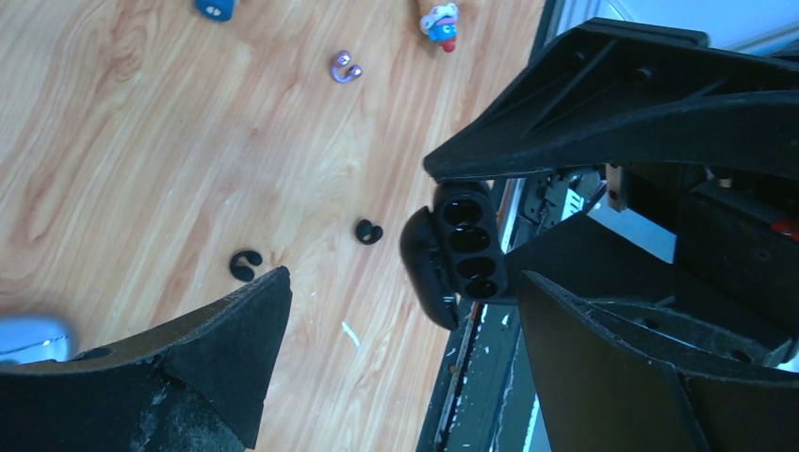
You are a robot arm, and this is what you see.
<question>How far would the fingers have to move in a straight line to touch the toy figurine @ [445, 19]? Round it. Use a full sentence.</question>
<answer>From the end effector fingertips to the toy figurine @ [445, 19] it is 35 cm.</answer>
